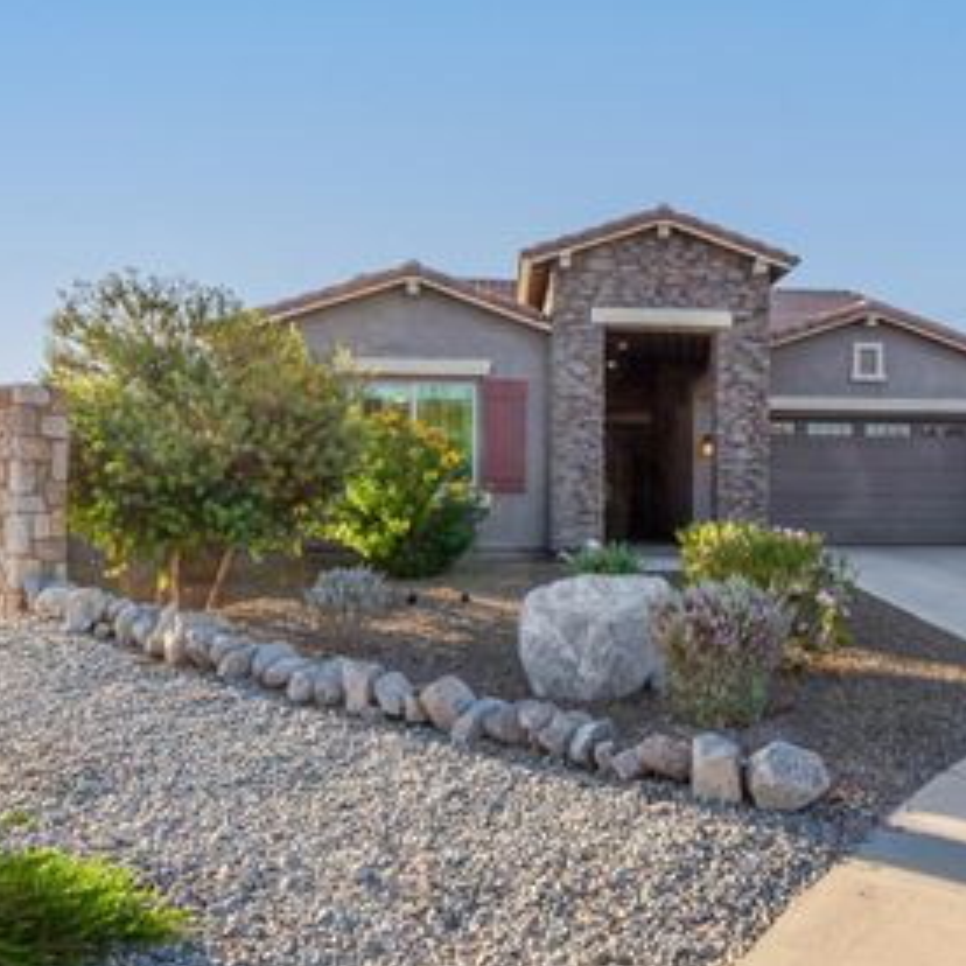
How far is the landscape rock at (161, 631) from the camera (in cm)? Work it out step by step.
Edge pixels: (165, 606), (166, 662)
Real span ~ 40.9 cm
Apparent span = sqrt((166 - 165)**2 + (662 - 606)**2) = 56 px
Focal length ~ 990 px
Depth = focal length * real span / apparent span = 990 * 40.9 / 56 = 723.1 cm
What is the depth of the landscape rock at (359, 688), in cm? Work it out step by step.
Edge pixels: (361, 660), (361, 716)
Real span ~ 33.9 cm
Apparent span = 716 - 660 = 56 px
Depth = focal length * real span / apparent span = 990 * 33.9 / 56 = 599.3 cm
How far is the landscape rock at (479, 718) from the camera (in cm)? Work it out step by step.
Edge pixels: (494, 698), (456, 744)
Real span ~ 33.8 cm
Apparent span = sqrt((494 - 456)**2 + (744 - 698)**2) = 60 px
Depth = focal length * real span / apparent span = 990 * 33.8 / 60 = 557.7 cm
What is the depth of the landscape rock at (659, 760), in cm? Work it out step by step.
Edge pixels: (634, 756), (691, 756)
Real span ~ 28.0 cm
Apparent span = 691 - 634 = 57 px
Depth = focal length * real span / apparent span = 990 * 28.0 / 57 = 486.3 cm
